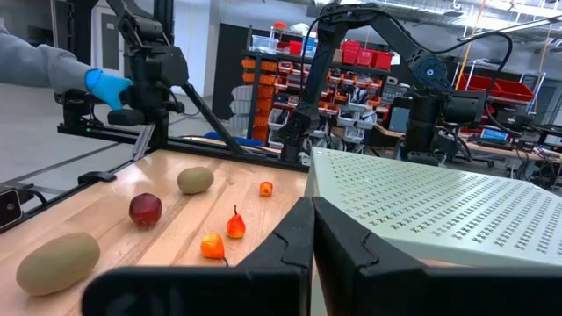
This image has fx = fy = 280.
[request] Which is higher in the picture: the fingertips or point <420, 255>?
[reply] The fingertips
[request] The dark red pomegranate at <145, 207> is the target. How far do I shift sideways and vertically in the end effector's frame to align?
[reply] Left by 208mm / down by 152mm
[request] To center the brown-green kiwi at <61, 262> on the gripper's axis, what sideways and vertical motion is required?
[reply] Left by 232mm / down by 140mm
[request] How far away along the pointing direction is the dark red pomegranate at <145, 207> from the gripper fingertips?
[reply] Approx. 260mm
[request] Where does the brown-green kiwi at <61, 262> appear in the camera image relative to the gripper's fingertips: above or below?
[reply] Below
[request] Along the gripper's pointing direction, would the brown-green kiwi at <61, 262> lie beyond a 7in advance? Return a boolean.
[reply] False
